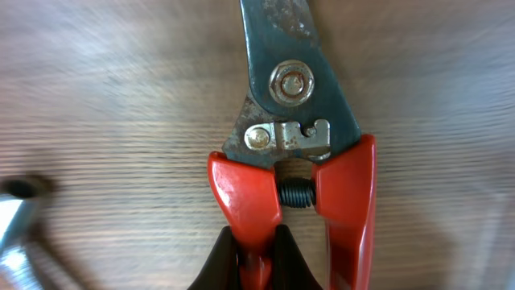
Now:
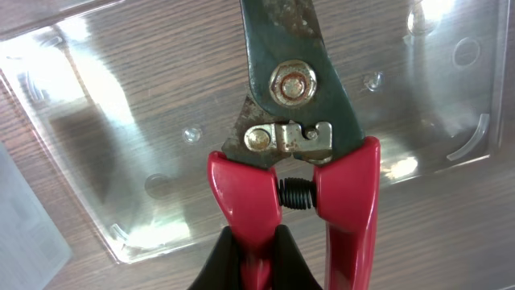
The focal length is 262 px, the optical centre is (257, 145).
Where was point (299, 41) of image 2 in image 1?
moved
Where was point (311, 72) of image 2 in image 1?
moved
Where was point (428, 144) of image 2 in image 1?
out of view
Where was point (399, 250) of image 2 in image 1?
out of view
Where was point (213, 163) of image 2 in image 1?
moved
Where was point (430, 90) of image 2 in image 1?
out of view
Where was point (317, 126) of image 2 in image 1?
moved
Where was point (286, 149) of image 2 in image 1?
moved
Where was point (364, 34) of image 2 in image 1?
out of view
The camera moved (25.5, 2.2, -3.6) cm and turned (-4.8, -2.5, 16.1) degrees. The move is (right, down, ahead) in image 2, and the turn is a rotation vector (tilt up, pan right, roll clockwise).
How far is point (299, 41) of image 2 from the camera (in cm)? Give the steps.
Same point in image 1: it moved, so can't triangulate
Estimated depth ≈ 7.1 cm
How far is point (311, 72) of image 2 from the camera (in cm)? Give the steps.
Same point in image 1: it moved, so can't triangulate
Estimated depth ≈ 7.2 cm
